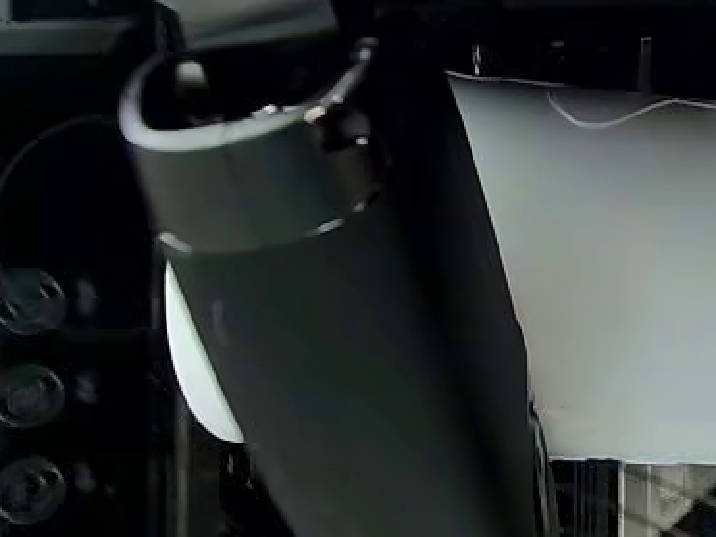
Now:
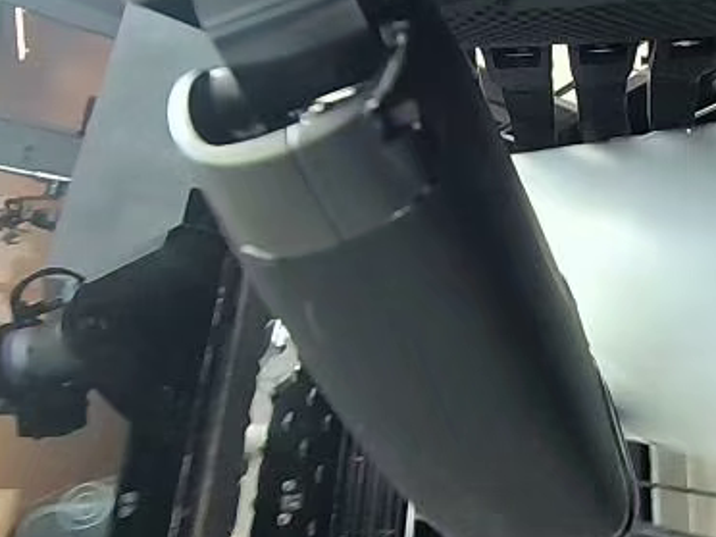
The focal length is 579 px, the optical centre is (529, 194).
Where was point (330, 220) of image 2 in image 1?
moved
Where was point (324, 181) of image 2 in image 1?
moved
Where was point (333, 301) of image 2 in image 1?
on the gripper
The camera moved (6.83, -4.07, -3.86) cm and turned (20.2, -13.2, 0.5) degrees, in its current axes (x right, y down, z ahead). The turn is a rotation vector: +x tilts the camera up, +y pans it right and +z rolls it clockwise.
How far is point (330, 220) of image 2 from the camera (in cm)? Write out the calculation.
In image 1: it moved, so can't triangulate
Depth by eye ~ 6.0 cm
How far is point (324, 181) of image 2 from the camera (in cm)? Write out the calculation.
In image 1: it moved, so can't triangulate
Depth by eye ~ 5.8 cm
